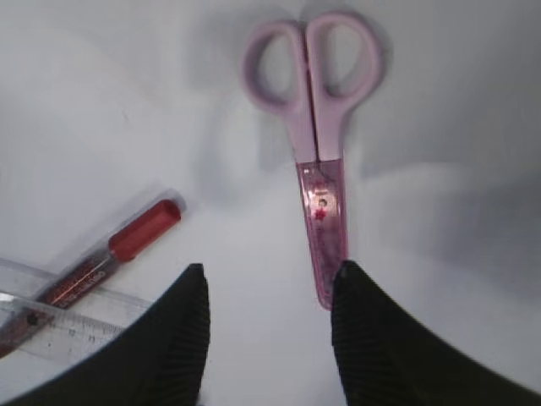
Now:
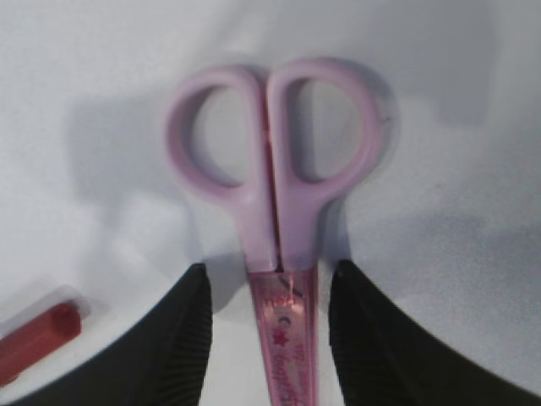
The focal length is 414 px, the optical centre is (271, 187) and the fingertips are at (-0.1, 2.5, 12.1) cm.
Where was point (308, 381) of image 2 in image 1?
[341, 246]
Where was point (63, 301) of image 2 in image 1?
[169, 199]
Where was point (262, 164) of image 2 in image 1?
[304, 85]
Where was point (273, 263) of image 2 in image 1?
[313, 156]
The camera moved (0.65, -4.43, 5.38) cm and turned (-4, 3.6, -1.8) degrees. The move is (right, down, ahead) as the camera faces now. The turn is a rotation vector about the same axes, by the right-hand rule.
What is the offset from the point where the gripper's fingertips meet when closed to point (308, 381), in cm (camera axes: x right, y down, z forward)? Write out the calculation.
In image 1: (341, 246)
Lens distortion: small
With the camera's turn undone = (341, 246) rotated by (4, -3.6, 1.8) degrees = (313, 218)
Disparity in y = 218 − 381 = -163 px
Pixels from centre = 218 − 187 = 31 px
Depth = (focal length × move down − pixels from centre × move ahead) / disparity = (414 × (-4.43) − 31 × 5.38) / (-163) = (-1834.02 − 166.78) / (-163) = -2000.8 / (-163) = 12.3 cm
Right of the camera = (x − centre x) × depth / focal length = (308 − 271) × 12.3 / 414 = 1.1 cm
Down from the camera = (y − centre y) × depth / focal length = (381 − 187) × 12.3 / 414 = 5.8 cm
From the fingertips = (right, down, depth) − fingertips = (1.1, 5.8, 12.3) − (-0.1, 2.5, 12.1) = (1.2, 3.3, 0.2) cm
Is that point where the fingertips would close? no
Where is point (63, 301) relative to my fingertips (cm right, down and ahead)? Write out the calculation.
In image 1: (169, 199)
Lens distortion: small
With the camera's turn undone = (169, 199) rotated by (4, -3.6, 1.8) degrees = (141, 166)
Disparity in y = 166 − 301 = -135 px
Pixels from centre = 166 − 187 = -21 px
Depth = (focal length × move down − pixels from centre × move ahead) / disparity = (414 × (-4.43) − (-21) × 5.38) / (-135) = (-1834.02 − (-112.98)) / (-135) = -1721.04 / (-135) = 12.7 cm
Right of the camera = (x − centre x) × depth / focal length = (63 − 271) × 12.7 / 414 = -6.4 cm
Down from the camera = (y − centre y) × depth / focal length = (301 − 187) × 12.7 / 414 = 3.5 cm
From the fingertips = (right, down, depth) − fingertips = (-6.4, 3.5, 12.7) − (-0.1, 2.5, 12.1) = (-6.3, 1.0, 0.6) cm
Is that point where the fingertips would close? no
